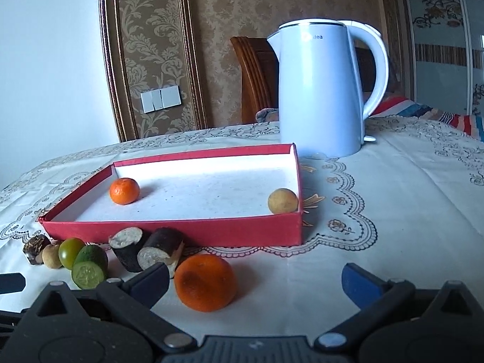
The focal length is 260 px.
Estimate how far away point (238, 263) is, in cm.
21.7
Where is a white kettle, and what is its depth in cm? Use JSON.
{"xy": [323, 112], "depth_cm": 39.3}
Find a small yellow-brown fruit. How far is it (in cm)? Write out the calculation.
Location: (281, 201)
Endpoints: (267, 201), (298, 201)
Size in pixels = 298 - 267 = 31 px
Physical size ~ 3.0 cm
Distance = focal length * physical size / size in pixels = 260 * 3.0 / 31 = 25.2 cm
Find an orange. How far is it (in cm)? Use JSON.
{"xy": [205, 280], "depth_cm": 16.3}
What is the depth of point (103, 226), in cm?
23.6
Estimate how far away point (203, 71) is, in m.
1.139
